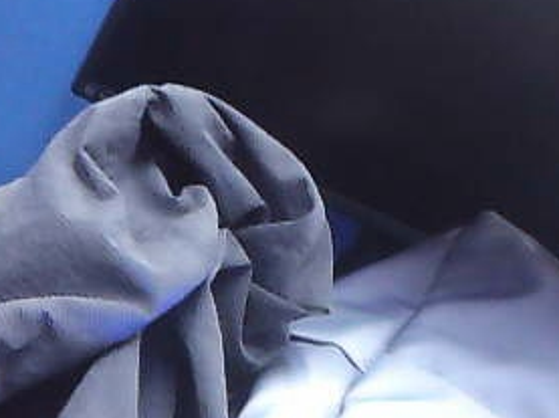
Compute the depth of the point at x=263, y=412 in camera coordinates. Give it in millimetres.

Depth: 437 millimetres.

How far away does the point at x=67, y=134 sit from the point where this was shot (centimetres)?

Roughly 38.1 centimetres.

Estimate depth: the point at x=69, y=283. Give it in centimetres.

About 34.1 centimetres.

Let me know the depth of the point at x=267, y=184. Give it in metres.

Looks like 0.424 metres.

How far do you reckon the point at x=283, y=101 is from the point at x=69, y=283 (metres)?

That's roughly 0.331 metres.

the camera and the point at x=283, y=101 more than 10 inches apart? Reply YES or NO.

YES

